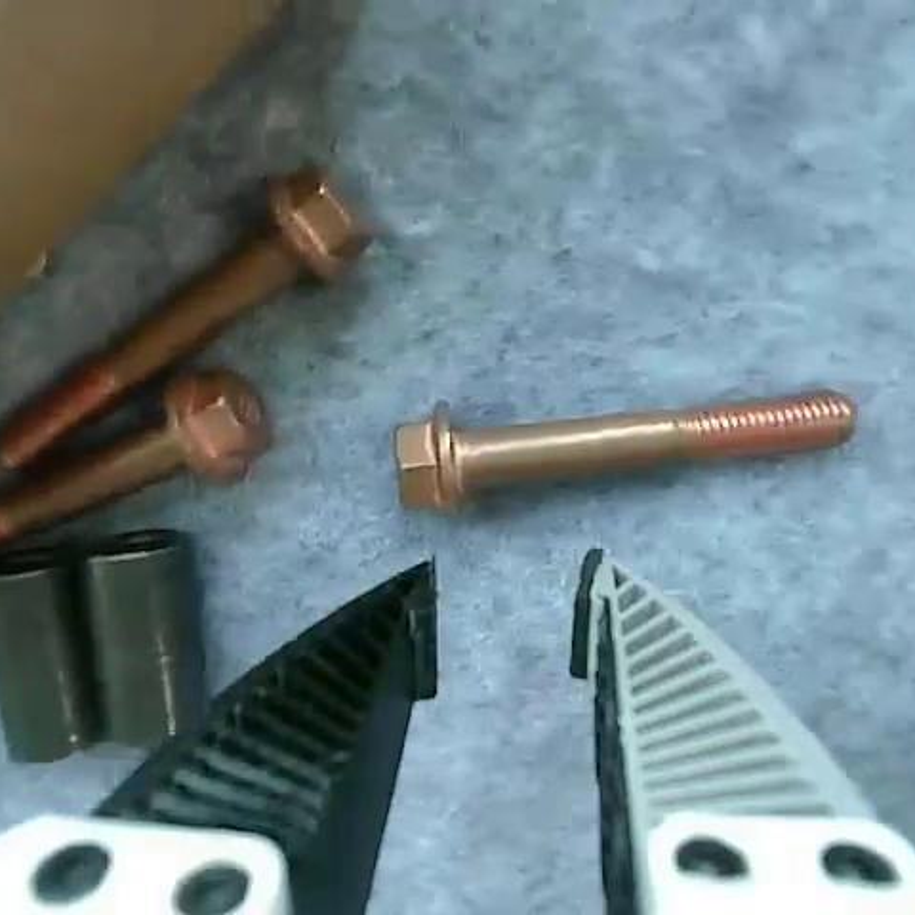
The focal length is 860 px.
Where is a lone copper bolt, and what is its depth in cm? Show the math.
Pixel: (622, 443)
Endpoints: (397, 465), (841, 395)
Apparent span = sqrt((841 - 397)^2 + (465 - 395)^2) = 449 px
Physical span: about 7.2 cm
Depth = focal length * physical span / apparent span = 860 * 7.2 / 449 = 13.8 cm
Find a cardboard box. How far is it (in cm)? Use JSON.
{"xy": [25, 134], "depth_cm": 11.1}
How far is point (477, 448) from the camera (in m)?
0.134
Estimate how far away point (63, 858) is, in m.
0.073
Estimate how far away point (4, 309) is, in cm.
14.7
